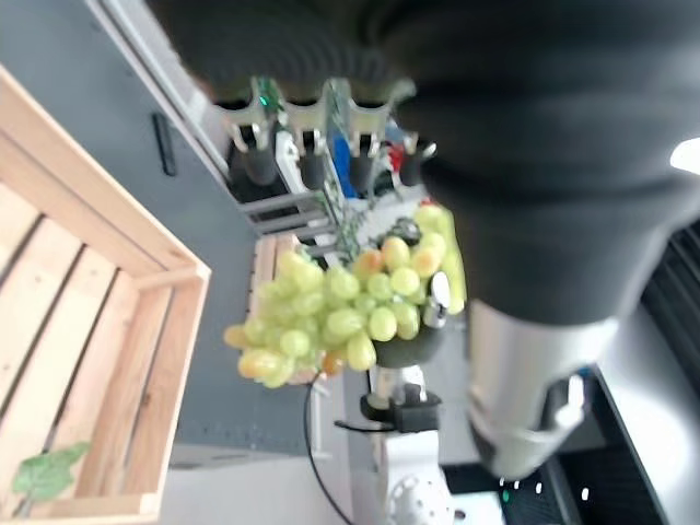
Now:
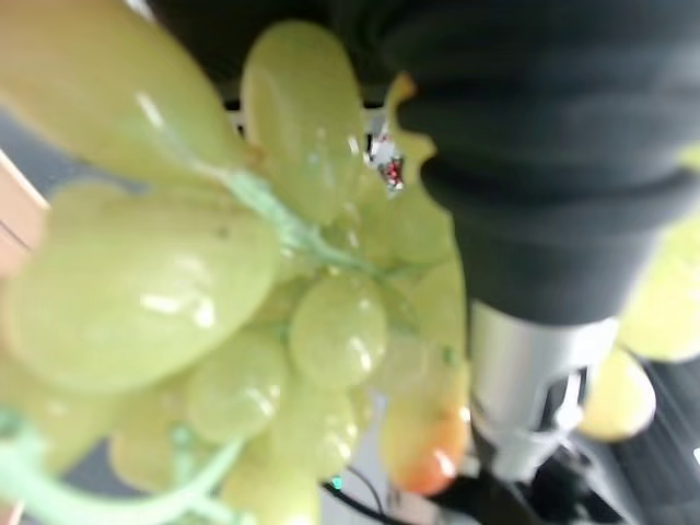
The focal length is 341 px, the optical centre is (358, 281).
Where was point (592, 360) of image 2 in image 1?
on the gripper
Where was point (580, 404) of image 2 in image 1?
on the gripper
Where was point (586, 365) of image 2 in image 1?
on the gripper
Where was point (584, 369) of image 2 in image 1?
on the gripper
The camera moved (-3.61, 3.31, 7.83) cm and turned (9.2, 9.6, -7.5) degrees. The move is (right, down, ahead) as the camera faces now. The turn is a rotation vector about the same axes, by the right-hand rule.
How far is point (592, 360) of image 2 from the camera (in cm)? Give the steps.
Match in image 1: it moves with the camera, so can't triangulate
Estimated depth ≈ 8.9 cm
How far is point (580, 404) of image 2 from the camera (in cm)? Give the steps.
Match in image 1: it moves with the camera, so can't triangulate
Estimated depth ≈ 10.1 cm
